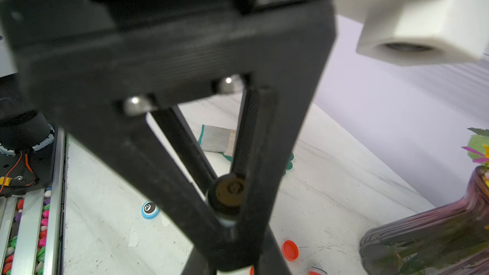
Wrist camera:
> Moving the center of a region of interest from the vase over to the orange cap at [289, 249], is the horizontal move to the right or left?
left
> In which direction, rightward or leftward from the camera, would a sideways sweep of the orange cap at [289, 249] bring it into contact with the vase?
rightward
